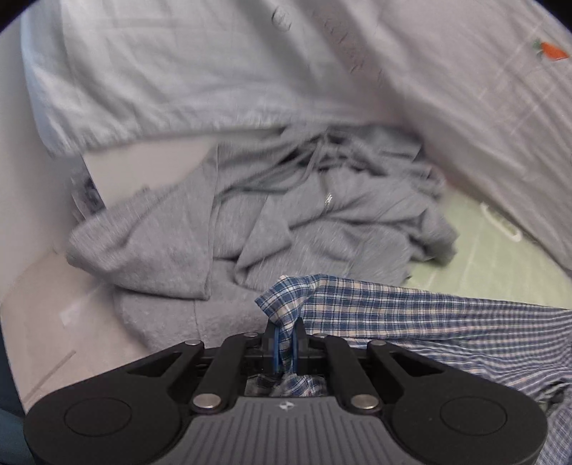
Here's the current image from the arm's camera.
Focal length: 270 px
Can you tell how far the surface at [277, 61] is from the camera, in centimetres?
The depth is 26.0cm.

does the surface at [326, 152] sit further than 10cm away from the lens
Yes.

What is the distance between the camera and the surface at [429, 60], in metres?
0.248m from the camera.

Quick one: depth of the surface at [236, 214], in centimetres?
I'd say 24.8cm.

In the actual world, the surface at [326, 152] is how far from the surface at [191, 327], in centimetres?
Around 23.5cm.

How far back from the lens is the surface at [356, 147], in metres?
0.301m from the camera.

